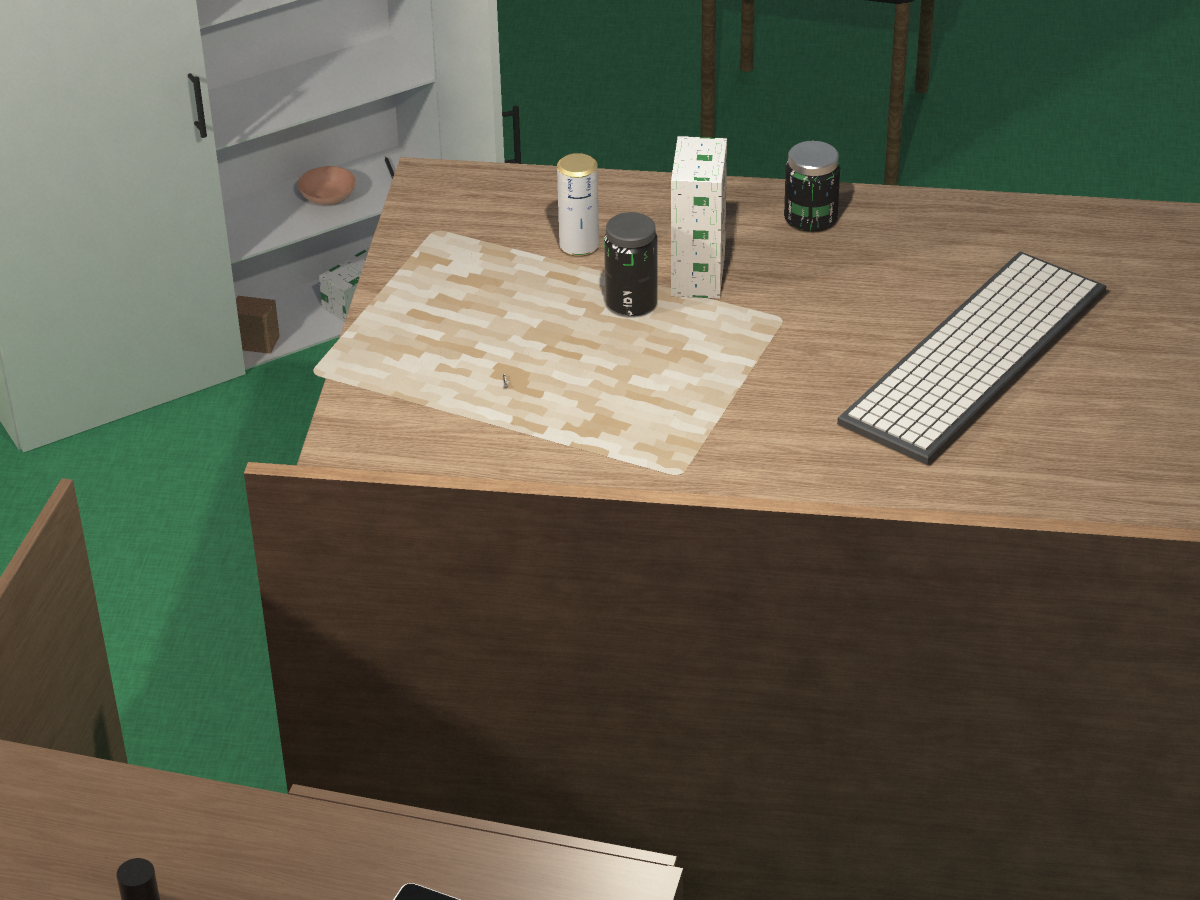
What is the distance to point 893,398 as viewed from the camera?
3.192m

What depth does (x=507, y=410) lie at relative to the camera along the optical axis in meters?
3.213

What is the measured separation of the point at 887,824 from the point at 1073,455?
0.502 metres

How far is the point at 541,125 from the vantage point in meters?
5.435

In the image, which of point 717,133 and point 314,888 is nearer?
point 314,888

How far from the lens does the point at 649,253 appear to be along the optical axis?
3.299 metres

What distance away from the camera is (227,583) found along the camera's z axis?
4.366 metres

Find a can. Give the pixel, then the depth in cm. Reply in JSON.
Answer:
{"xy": [578, 204], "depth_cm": 340.4}

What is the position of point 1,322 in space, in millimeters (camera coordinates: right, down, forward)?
(-1028, -219, 4453)

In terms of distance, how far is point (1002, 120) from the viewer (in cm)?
542.0

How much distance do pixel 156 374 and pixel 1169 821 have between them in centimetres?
225.3

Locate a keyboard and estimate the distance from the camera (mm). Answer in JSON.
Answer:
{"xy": [971, 357], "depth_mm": 3253}

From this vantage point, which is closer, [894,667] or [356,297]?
[894,667]

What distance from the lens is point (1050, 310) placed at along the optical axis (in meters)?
3.325

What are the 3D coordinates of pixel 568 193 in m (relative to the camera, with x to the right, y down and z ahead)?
(-0.041, -0.336, 3.396)

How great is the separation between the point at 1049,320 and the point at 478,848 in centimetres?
118.6

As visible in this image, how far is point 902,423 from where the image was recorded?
10.350ft

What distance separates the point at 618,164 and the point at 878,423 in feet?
7.387

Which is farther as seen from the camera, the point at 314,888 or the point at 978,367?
the point at 978,367
